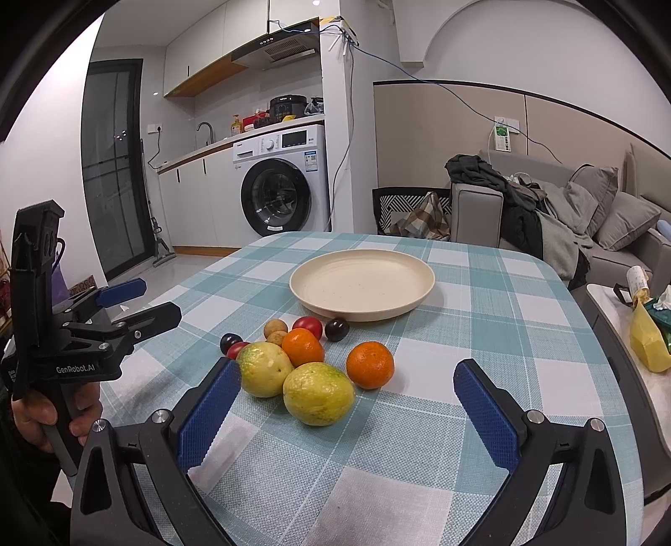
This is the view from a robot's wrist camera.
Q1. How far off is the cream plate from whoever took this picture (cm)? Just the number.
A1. 39.5

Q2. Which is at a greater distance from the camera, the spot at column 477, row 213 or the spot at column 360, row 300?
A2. spot at column 477, row 213

